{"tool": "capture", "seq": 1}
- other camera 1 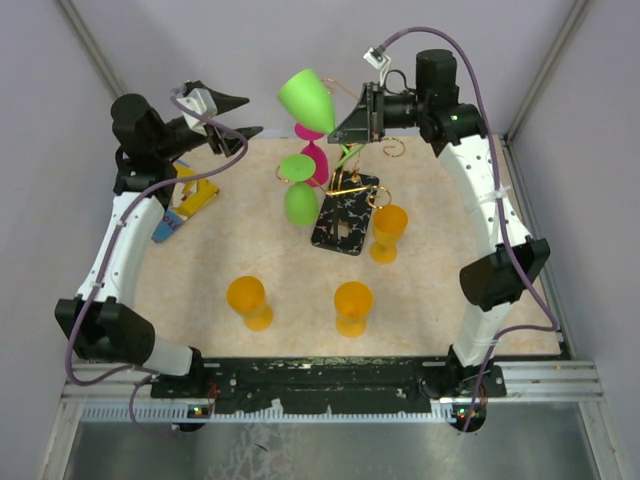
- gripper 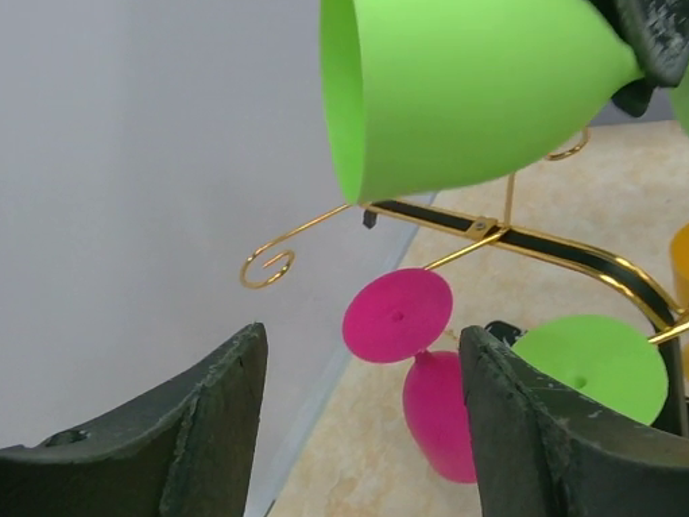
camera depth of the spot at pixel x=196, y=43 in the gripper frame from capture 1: 0.550 m.
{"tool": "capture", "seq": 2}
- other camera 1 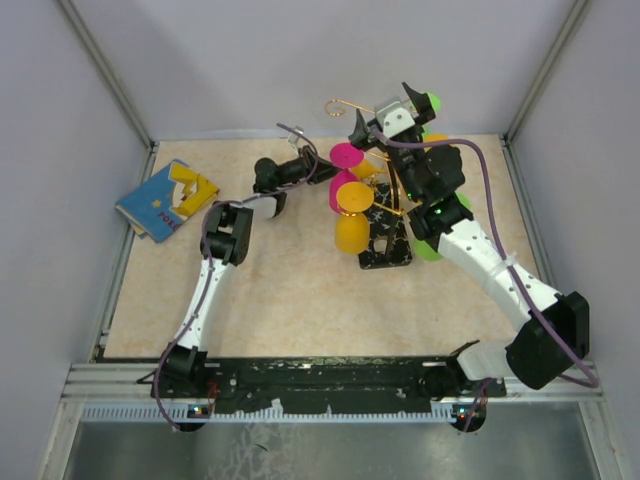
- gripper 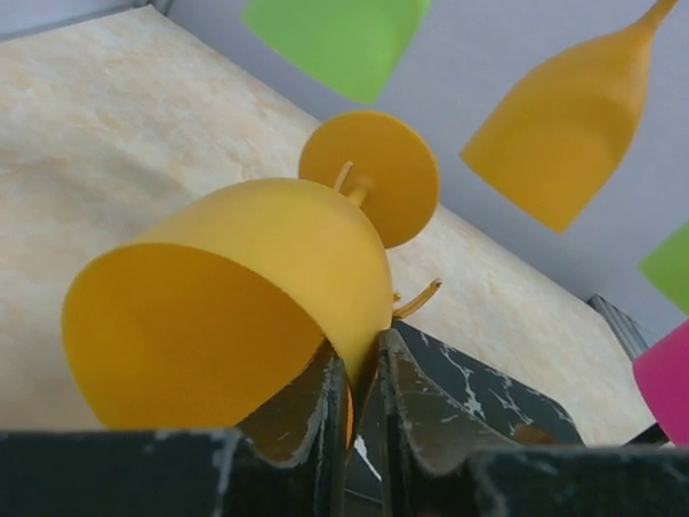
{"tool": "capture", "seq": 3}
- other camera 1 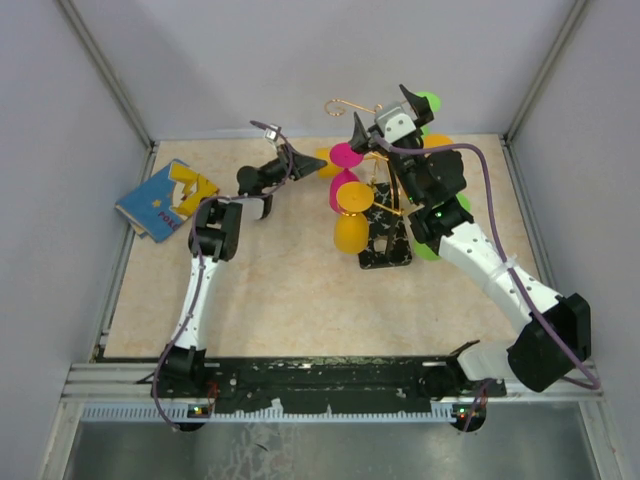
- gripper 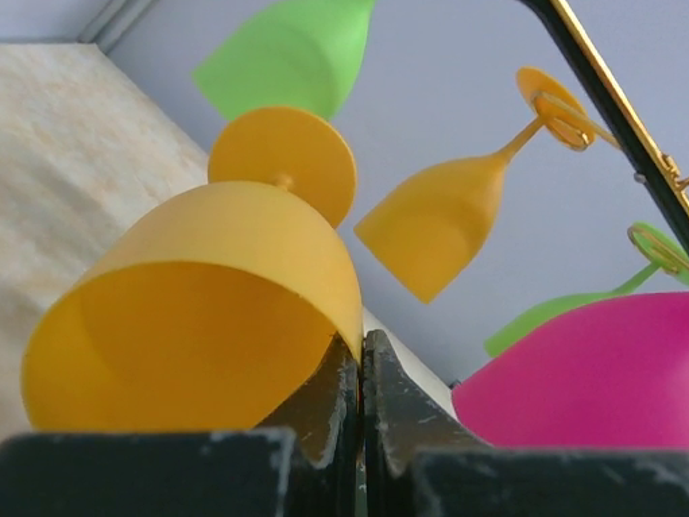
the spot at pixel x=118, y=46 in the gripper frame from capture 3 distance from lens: 0.673 m.
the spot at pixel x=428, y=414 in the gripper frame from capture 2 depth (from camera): 0.085 m.
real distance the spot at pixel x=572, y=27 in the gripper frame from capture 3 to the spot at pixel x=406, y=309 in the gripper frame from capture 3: 0.635 m.
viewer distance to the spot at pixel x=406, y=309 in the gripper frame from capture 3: 0.843 m.
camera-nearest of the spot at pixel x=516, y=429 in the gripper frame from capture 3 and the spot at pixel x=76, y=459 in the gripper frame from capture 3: The spot at pixel x=76, y=459 in the gripper frame from capture 3.
